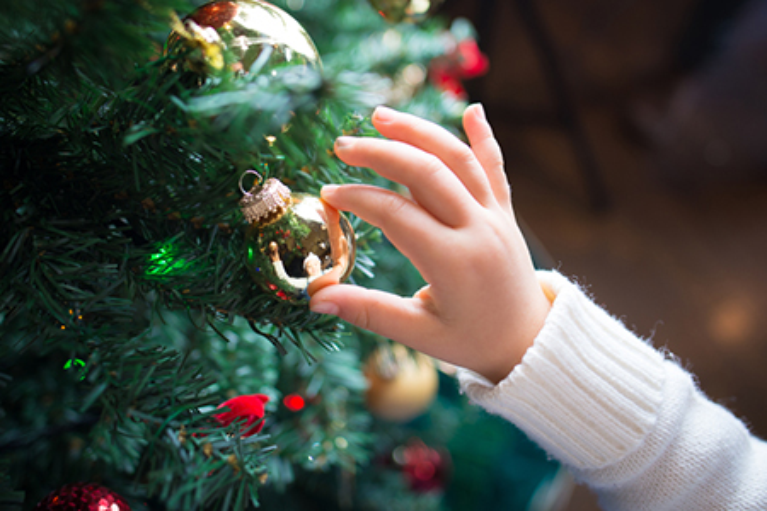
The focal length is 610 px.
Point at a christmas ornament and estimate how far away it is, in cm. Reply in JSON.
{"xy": [295, 241], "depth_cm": 20.9}
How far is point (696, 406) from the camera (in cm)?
27.3
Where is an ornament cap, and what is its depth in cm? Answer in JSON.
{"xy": [265, 200], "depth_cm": 20.7}
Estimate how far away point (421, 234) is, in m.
0.22
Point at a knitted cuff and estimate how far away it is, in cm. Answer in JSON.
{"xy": [578, 382], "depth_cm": 24.9}
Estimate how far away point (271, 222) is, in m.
0.21
